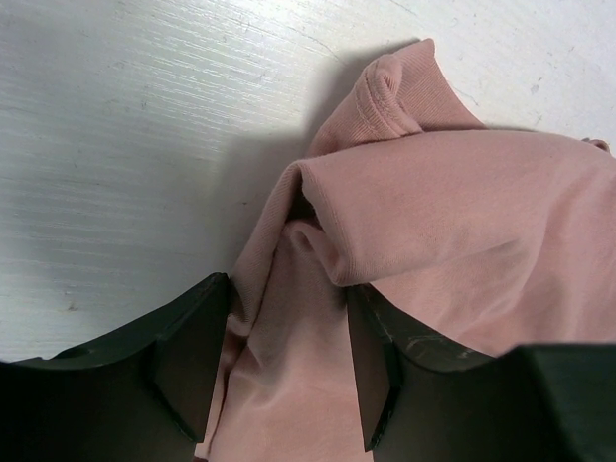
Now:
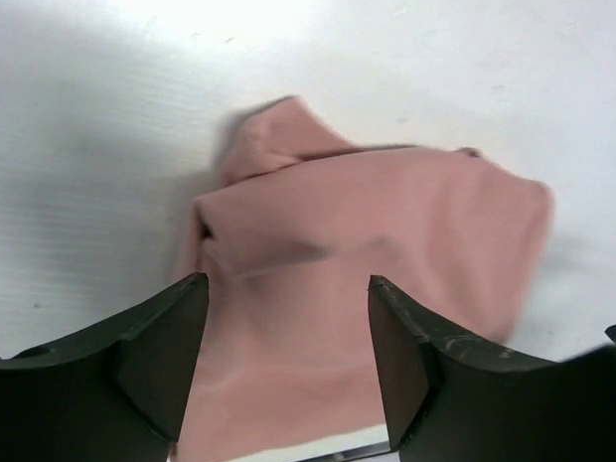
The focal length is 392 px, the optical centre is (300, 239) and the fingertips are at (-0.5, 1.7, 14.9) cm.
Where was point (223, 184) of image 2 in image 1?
[323, 150]
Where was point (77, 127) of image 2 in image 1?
[136, 74]
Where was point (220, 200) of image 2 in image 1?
[329, 167]
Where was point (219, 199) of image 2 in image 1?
[328, 166]
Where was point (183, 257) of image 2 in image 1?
[259, 243]
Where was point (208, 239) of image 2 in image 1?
[297, 222]
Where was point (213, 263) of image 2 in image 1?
[292, 254]
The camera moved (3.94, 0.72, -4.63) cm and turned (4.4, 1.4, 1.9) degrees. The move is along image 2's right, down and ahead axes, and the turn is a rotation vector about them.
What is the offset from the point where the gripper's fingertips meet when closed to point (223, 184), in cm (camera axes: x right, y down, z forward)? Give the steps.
Match in image 1: (323, 150)
Lens distortion: small
Without the rotation = (323, 150) rotated by (-4.4, -1.4, -1.9) degrees = (311, 181)
Parallax in x = 311 - 223 = 88 px
Pixels from centre = 311 - 300 = 11 px
Depth = (focal length * move right - pixels from centre * move ahead) / parallax = (392 * 3.94 - 11 * (-4.63)) / 88 = (1544.48 - (-50.93)) / 88 = 1595.41 / 88 = 18.1 cm
Right of the camera = (x - centre x) * depth / focal length = (223 - 300) * 18.1 / 392 = -3.6 cm
Down from the camera = (y - centre y) * depth / focal length = (184 - 239) * 18.1 / 392 = -2.5 cm
Offset = (right, down, depth) - fingertips = (-3.6, -2.5, 18.1) - (-0.5, 1.7, 14.9) = (-3.1, -4.2, 3.2) cm
If I closed now, would that point be between the fingertips? no
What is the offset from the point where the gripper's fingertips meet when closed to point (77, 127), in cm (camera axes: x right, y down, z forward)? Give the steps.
Match in image 1: (136, 74)
Lens distortion: small
Without the rotation = (136, 74) rotated by (-4.4, -1.4, -1.9) degrees = (125, 112)
Parallax in x = 125 - 77 = 48 px
Pixels from centre = 125 - 300 = -175 px
Depth = (focal length * move right - pixels from centre * move ahead) / parallax = (392 * 3.94 - (-175) * (-4.63)) / 48 = (1544.48 - 810.25) / 48 = 734.23 / 48 = 15.3 cm
Right of the camera ~ -8.9 cm
Down from the camera ~ -4.4 cm
Offset = (right, down, depth) - fingertips = (-8.9, -4.4, 15.3) - (-0.5, 1.7, 14.9) = (-8.4, -6.1, 0.4) cm
If I closed now, would that point be between the fingertips? no
